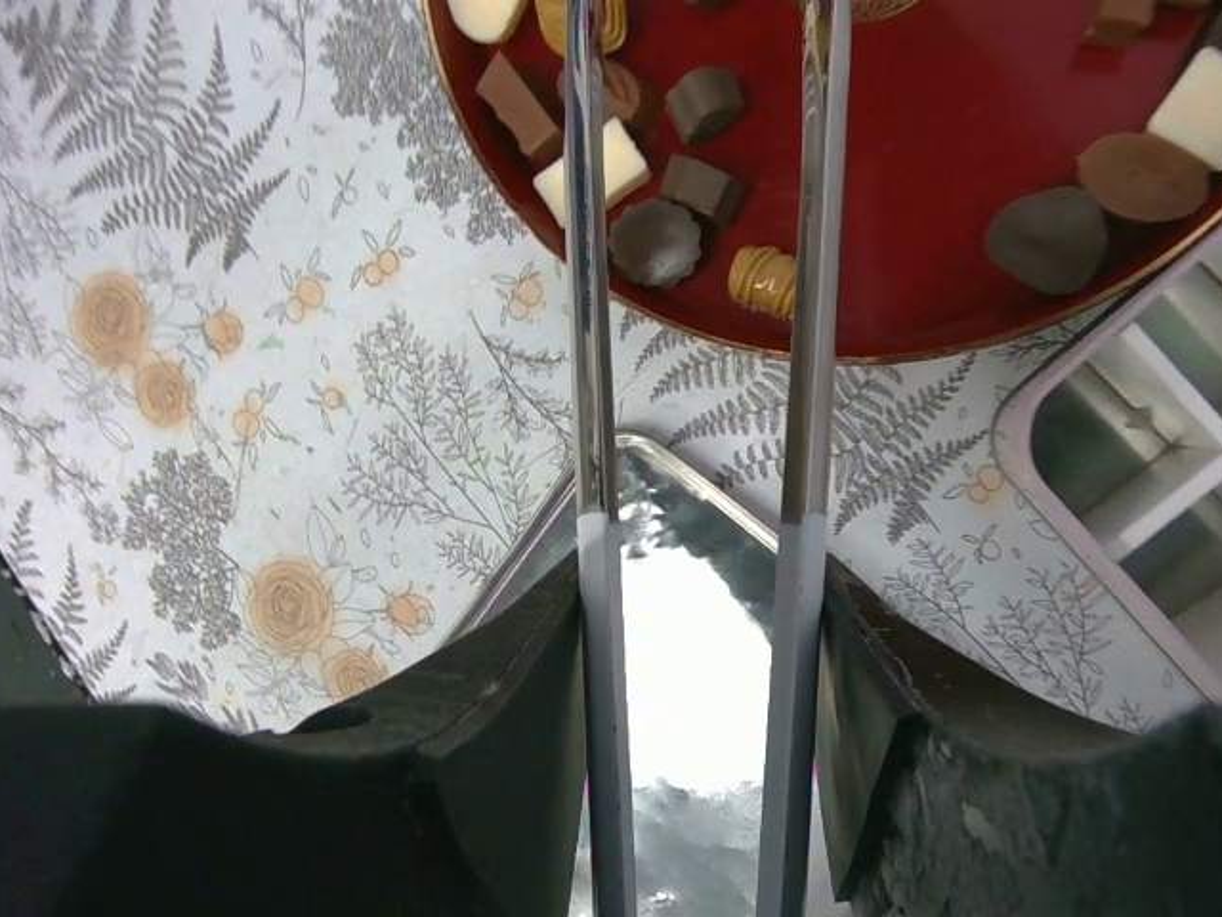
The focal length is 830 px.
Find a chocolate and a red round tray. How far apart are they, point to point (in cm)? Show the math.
Chocolate: pixel (707, 94), depth ~ 26.1 cm
Red round tray: pixel (982, 90), depth ~ 26.6 cm
Difference in the image plane ~ 8.9 cm
Depth difference = 26.6 - 26.1 = 0.5 cm
Total distance = sqrt(difference in the image plane**2 + depth difference**2) = sqrt(8.9**2 + 0.5**2) = 8.9 cm
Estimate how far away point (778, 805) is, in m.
0.12
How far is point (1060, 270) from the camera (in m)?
0.25
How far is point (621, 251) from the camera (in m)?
0.27
